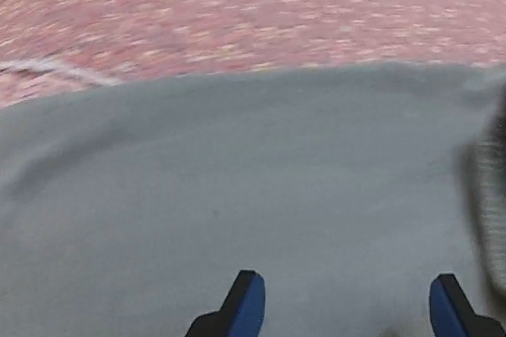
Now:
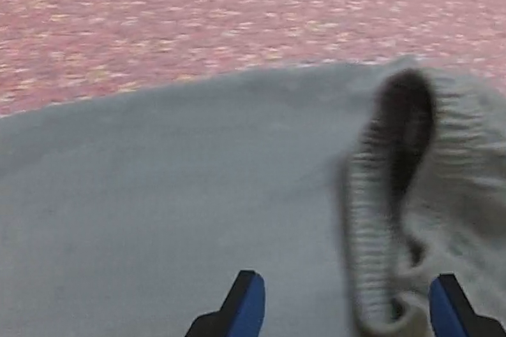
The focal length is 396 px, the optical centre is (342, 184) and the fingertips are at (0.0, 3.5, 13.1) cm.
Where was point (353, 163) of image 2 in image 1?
[481, 150]
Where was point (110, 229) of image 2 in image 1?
[260, 195]
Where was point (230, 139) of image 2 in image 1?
[368, 122]
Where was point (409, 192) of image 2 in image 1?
out of view
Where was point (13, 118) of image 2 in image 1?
[146, 84]
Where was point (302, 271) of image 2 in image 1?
[438, 242]
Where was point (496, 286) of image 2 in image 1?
out of view
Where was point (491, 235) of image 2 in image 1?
out of view
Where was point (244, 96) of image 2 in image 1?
[378, 84]
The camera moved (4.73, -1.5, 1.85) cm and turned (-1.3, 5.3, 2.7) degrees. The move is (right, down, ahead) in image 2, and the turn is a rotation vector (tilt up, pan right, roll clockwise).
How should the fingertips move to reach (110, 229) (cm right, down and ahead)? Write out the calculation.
Same point in image 1: (260, 195)
Lens distortion: too large to triangulate
Depth by eye ≈ 14.5 cm
Right of the camera ≈ -9.8 cm
Down from the camera ≈ 1.9 cm
From the fingertips = (right, down, depth) − fingertips = (-9.8, 1.9, 14.5) − (0.0, 3.5, 13.1) = (-9.8, -1.6, 1.4) cm
Between the fingers? no
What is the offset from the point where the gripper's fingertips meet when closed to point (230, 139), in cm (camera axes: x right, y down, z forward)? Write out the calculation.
Same point in image 1: (368, 122)
Lens distortion: small
With the camera's turn undone = (368, 122) rotated by (1.3, -5.3, -2.7) degrees = (328, 113)
Parallax in x = 328 − 230 = 98 px
Pixels from centre = 328 − 342 = -14 px
Depth = (focal length × move right − pixels from centre × move ahead) ÷ parallax = (396 × 4.73 − (-14) × 1.85) ÷ 98 = (1873.08 − (-25.9)) ÷ 98 = 1898.98 ÷ 98 = 19.4 cm
Right of the camera ≈ -5.7 cm
Down from the camera ≈ -2.2 cm
From the fingertips = (right, down, depth) − fingertips = (-5.7, -2.2, 19.4) − (0.0, 3.5, 13.1) = (-5.7, -5.7, 6.3) cm
Between the fingers? no
